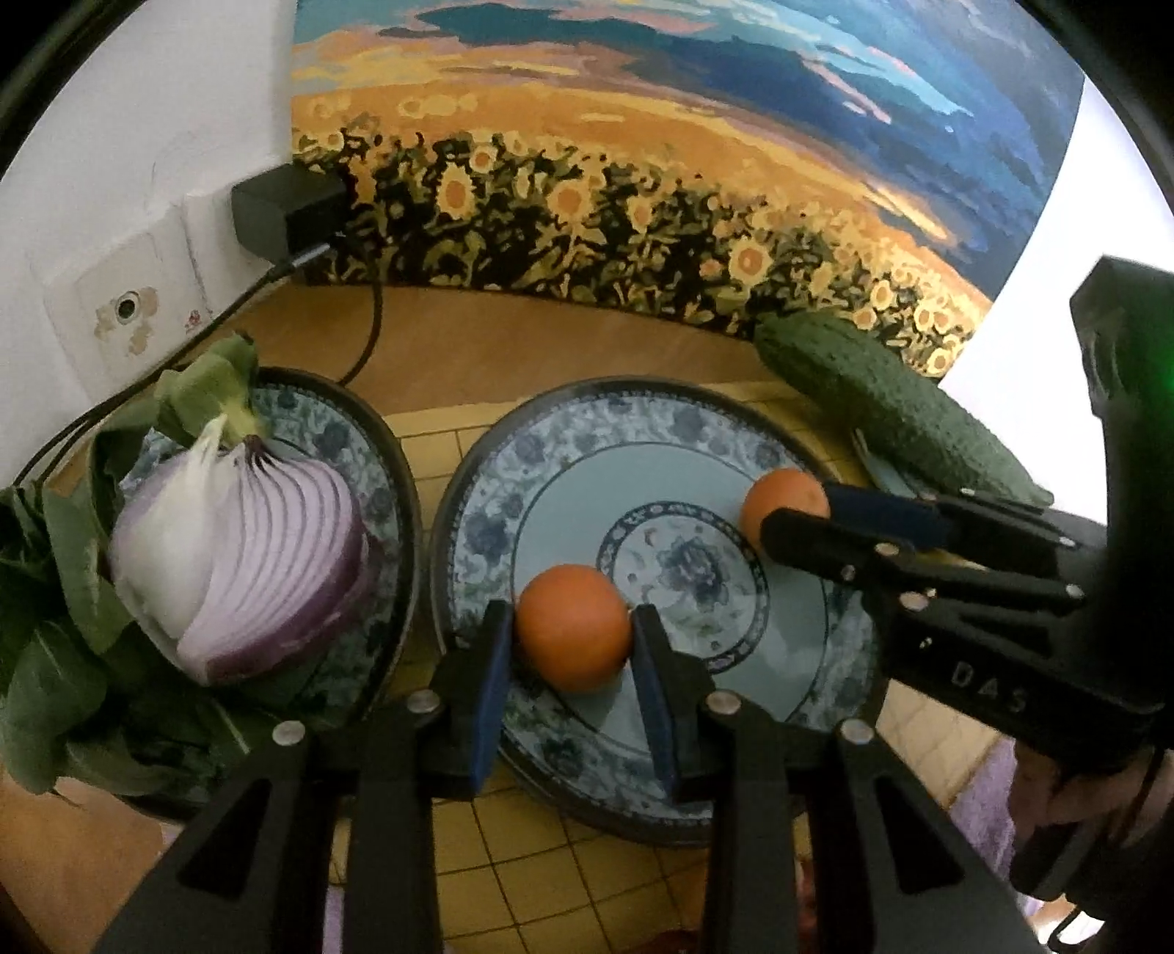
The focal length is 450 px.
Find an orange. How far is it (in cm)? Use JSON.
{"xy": [572, 624], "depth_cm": 10.9}
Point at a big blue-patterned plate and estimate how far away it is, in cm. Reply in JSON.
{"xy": [629, 478], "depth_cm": 17.6}
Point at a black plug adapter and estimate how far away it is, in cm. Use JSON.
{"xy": [287, 210], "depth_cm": 14.5}
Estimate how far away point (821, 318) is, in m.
0.214
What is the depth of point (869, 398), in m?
0.183
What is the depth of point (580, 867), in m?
0.101
